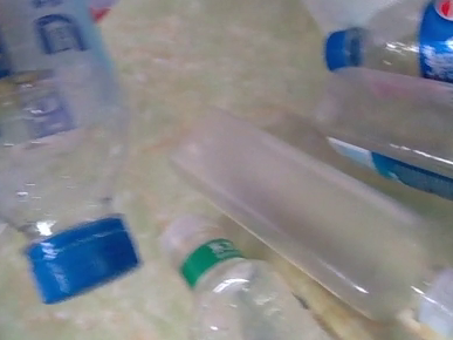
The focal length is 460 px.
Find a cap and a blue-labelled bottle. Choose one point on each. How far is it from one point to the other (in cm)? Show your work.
Cap: pixel (87, 256), depth ≈ 13.9 cm
Blue-labelled bottle: pixel (22, 115), depth ≈ 13.4 cm
Offset in the image plane ≈ 4.6 cm
Depth offset = 13.9 - 13.4 = 0.5 cm
Total distance = √(offset in the image plane² + depth offset²) = √(4.6² + 0.5²) = 4.6 cm
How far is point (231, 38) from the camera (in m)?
0.42
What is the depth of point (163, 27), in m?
0.47
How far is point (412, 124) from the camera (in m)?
0.24
